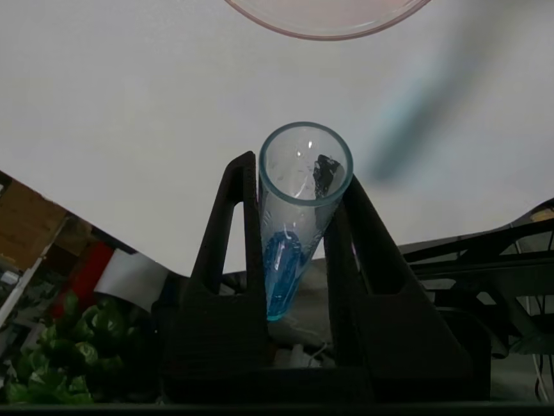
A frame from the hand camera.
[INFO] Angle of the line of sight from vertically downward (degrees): 59°
